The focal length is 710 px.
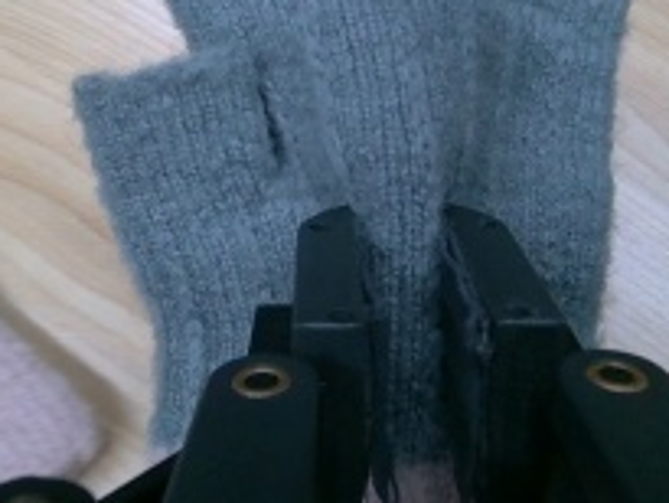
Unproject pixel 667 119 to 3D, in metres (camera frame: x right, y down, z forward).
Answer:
(0.105, -0.042, 0.220)

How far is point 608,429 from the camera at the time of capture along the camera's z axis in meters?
0.062

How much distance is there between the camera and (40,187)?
0.740ft

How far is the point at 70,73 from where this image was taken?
0.235m

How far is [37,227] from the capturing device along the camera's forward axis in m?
0.223

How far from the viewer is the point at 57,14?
24.0cm

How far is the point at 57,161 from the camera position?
227 mm

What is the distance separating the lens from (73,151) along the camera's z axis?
0.228m

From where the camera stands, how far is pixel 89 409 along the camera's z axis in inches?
7.96

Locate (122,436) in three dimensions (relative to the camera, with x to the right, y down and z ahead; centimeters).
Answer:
(-6.1, 5.3, 20.7)

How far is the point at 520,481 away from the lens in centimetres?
7.7

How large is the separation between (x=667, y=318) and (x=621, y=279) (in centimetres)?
1.7

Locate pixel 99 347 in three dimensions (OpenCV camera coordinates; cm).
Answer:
(-7.0, 2.8, 21.3)
